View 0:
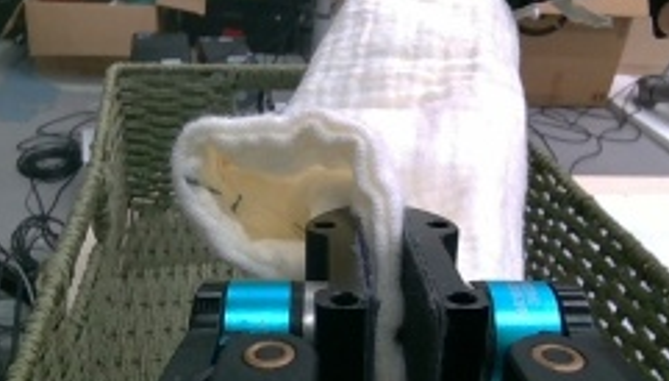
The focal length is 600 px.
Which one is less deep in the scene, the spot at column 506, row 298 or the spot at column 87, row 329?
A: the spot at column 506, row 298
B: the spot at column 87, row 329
A

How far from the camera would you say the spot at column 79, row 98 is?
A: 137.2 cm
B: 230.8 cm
B

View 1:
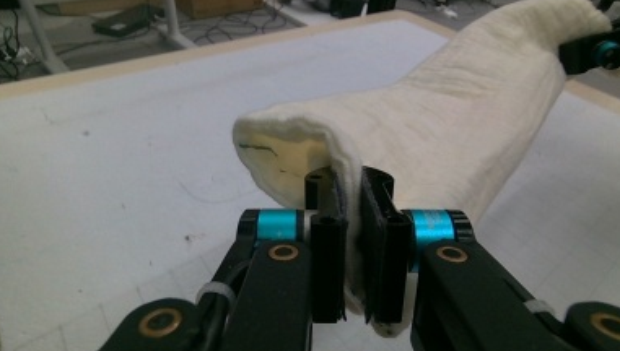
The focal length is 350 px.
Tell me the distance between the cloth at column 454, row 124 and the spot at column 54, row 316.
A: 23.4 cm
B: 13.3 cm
A

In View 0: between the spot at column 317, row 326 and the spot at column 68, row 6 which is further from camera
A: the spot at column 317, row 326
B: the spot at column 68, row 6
B

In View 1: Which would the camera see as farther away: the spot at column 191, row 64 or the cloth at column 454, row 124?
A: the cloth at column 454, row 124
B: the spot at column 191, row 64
B

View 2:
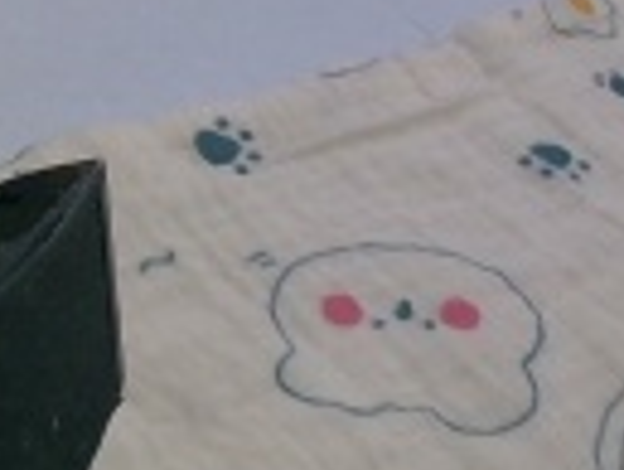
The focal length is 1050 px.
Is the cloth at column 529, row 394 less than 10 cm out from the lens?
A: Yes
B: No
B

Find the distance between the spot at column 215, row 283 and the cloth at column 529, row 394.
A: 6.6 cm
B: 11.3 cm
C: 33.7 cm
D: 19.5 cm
A

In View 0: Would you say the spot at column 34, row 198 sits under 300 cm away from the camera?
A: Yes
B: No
A

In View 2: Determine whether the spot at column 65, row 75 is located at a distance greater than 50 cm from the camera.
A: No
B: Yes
A

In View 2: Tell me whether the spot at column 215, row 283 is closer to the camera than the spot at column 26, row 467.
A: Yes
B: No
B

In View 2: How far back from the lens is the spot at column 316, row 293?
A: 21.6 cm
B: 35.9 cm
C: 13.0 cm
A

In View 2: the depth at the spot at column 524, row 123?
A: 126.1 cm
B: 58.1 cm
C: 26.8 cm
C

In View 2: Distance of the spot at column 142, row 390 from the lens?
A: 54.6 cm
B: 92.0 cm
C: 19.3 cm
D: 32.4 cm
C

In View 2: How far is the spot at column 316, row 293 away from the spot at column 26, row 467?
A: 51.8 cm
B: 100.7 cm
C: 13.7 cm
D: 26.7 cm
C

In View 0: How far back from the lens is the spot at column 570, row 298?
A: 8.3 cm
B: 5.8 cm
A

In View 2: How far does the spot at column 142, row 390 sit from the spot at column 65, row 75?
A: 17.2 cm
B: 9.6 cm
B

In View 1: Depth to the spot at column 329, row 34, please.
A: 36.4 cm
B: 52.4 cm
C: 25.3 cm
B

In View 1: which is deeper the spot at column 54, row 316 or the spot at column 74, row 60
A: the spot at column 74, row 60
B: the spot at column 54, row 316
A

